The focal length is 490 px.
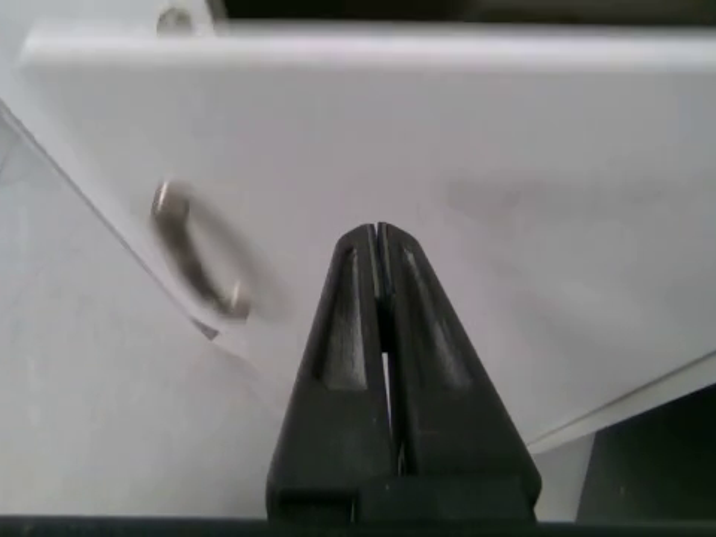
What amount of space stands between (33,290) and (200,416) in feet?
1.637

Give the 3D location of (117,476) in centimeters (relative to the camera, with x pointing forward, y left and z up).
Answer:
(89.5, 45.0, -38.9)

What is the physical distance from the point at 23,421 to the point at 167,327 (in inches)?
13.29

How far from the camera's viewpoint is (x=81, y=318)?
101.0cm

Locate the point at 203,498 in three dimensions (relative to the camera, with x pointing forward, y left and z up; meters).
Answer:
(0.871, 0.279, -0.417)

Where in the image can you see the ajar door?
(539, 179)

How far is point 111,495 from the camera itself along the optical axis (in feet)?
2.899

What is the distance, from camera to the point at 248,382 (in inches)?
36.15

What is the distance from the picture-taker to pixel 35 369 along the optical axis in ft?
3.221

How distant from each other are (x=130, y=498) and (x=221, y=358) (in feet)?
0.975

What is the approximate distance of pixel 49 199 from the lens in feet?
3.762

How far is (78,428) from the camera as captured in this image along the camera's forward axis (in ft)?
3.058

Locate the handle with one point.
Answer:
(179, 249)

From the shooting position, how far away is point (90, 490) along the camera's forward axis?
889 mm

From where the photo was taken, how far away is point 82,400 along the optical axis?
0.949 metres

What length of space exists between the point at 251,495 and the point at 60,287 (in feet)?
2.033
